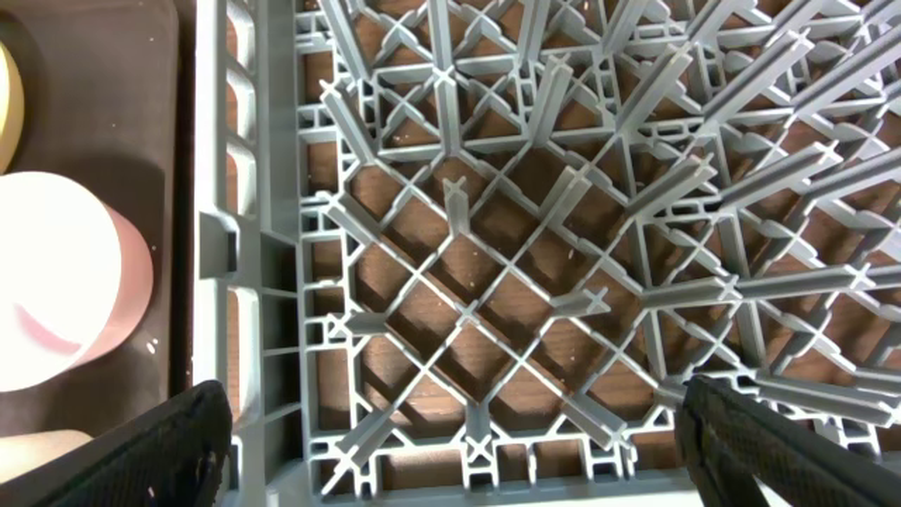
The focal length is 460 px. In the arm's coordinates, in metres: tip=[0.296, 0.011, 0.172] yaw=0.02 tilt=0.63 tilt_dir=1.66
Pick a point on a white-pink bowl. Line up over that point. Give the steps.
White-pink bowl: at (71, 282)
Going straight down, the gripper lands at: (464, 371)
Error right in the image: about -0.250 m
Error up in the image: about 0.053 m
Image right, in the arm's axes = (cos(yaw), sin(yaw)) = (cos(0.02), sin(0.02)) = (1.000, 0.020)
Image up, in the arm's axes = (-sin(yaw), cos(yaw)) = (-0.020, 1.000)
Move = error right * image right + error up * image up = -0.250 * (1.000, 0.020) + 0.053 * (-0.020, 1.000) = (-0.251, 0.048) m
New position = tip + move = (0.296, 0.011) + (-0.251, 0.048) = (0.045, 0.059) m
Length of the move = sqrt((-0.251)^2 + 0.048^2) = 0.256 m
Lined up to begin with (within 0.02 m)? 0.256 >= 0.02, so no
